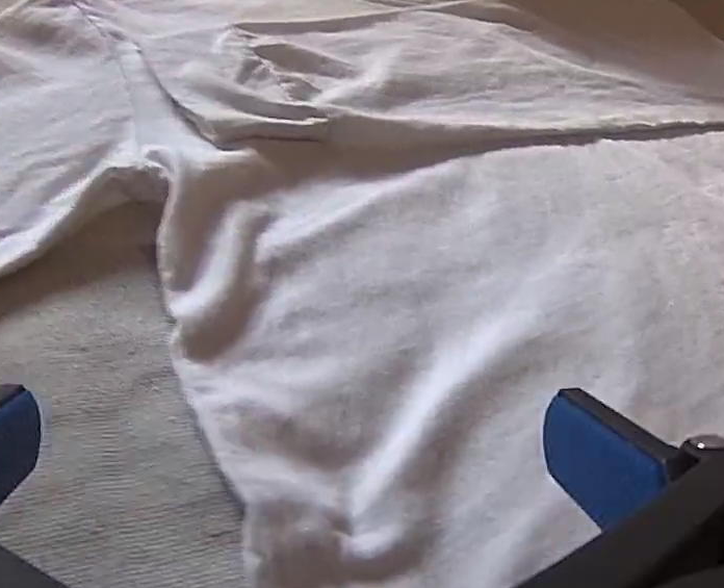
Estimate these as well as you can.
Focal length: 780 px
Q: Next, the distance between pixel column 100, row 359 and pixel column 109, row 468.
(1) 2.2 cm (2) 3.7 cm (3) 6.3 cm
A: (2)
Q: Please tell me the depth of pixel column 217, row 202 as seen from the camera.
(1) 179.8 cm (2) 50.4 cm (3) 26.7 cm (4) 95.2 cm
A: (3)
Q: Measure the straight-line distance from pixel column 217, row 202 to pixel column 21, row 241.
(1) 7.0 cm (2) 4.5 cm
A: (1)
